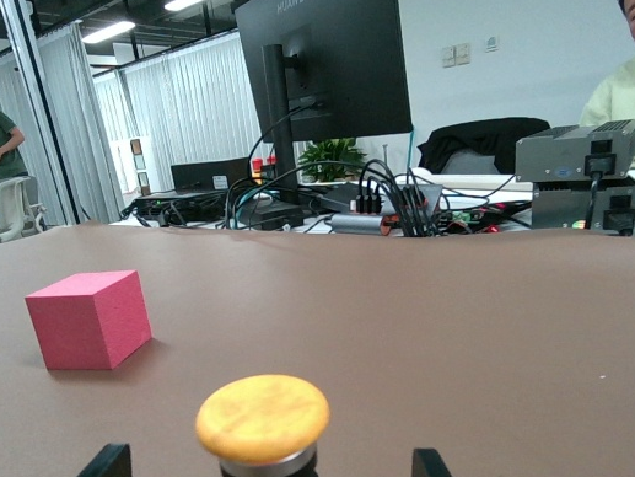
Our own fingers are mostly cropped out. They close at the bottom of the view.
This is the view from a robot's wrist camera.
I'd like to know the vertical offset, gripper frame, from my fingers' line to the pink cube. Up by 0.029 metres.
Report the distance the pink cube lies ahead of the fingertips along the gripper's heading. 0.175 metres.
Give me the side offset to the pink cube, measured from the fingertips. Left by 0.140 metres.
